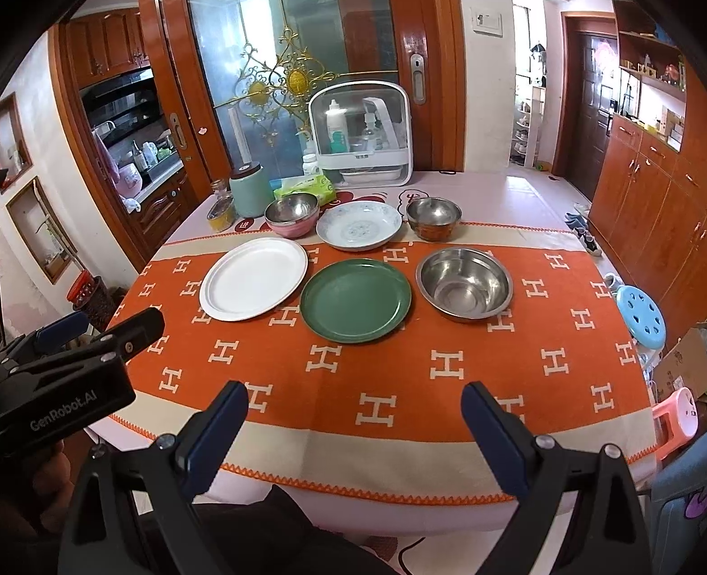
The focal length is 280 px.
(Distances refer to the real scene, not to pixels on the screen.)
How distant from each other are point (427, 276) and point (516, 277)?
0.180 meters

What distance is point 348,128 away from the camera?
2.134ft

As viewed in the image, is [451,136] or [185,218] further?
[185,218]

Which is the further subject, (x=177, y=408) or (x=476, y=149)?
(x=476, y=149)

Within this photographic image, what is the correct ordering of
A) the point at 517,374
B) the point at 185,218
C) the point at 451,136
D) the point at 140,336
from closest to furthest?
1. the point at 140,336
2. the point at 517,374
3. the point at 451,136
4. the point at 185,218

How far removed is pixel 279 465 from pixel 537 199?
85.5cm

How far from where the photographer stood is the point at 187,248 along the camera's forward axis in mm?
661

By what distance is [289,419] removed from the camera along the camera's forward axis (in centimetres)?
31.9

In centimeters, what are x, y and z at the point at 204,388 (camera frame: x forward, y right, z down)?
(36.0, -23.1, 15.3)

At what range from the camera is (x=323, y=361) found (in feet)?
1.231

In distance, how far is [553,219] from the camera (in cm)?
56.0

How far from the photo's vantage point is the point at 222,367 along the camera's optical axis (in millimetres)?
385

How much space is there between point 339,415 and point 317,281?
231mm

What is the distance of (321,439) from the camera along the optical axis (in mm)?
297

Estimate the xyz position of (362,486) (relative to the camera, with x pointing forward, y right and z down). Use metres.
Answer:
(0.250, 0.010, 0.223)

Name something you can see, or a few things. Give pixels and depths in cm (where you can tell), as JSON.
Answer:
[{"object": "patterned white plate", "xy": [358, 225], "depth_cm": 59.4}, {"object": "pink stool", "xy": [676, 419]}, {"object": "pink-sided steel bowl", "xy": [292, 214]}, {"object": "green plate", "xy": [356, 300], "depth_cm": 44.1}, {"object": "blue stool", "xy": [641, 317]}, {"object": "large steel bowl", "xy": [464, 283], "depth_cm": 43.7}]

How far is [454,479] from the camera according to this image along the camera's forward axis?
240 millimetres

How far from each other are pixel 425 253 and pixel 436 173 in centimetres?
40.6
